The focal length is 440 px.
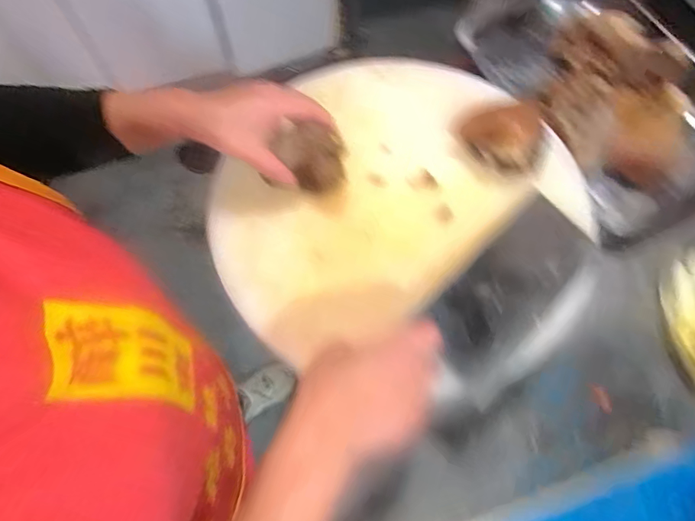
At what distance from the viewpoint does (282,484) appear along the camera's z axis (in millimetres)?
264

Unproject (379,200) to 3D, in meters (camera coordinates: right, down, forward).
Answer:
(0.033, -0.061, 0.446)

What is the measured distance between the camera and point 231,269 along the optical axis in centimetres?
41.3

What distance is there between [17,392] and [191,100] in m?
0.268

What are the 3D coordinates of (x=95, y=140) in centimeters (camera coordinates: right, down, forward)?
(-22.7, -10.8, 39.5)

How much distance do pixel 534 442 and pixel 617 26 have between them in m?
0.557

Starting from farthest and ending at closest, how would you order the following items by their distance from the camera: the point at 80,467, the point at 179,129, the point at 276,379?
the point at 276,379 → the point at 179,129 → the point at 80,467

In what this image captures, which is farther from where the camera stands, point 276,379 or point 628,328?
point 276,379

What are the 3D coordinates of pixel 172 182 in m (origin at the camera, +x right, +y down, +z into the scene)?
(-0.590, -0.265, 1.482)

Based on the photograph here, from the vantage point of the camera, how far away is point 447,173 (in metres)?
0.455

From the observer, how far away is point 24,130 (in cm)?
37.5

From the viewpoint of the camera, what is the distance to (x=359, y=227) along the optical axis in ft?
1.420

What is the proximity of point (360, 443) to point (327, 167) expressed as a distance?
24.5 cm

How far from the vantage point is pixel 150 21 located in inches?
50.74

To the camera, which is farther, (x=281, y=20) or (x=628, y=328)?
(x=281, y=20)

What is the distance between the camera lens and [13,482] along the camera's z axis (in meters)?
0.171

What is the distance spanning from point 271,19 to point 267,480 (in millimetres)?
2234

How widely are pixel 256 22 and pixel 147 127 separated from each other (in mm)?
2025

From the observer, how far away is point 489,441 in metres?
0.430

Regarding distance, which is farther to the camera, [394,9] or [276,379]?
[394,9]

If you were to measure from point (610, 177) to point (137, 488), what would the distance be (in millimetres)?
588

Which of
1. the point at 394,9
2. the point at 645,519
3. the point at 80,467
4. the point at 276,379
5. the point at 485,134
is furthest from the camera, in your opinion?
the point at 394,9

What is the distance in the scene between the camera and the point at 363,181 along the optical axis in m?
0.453
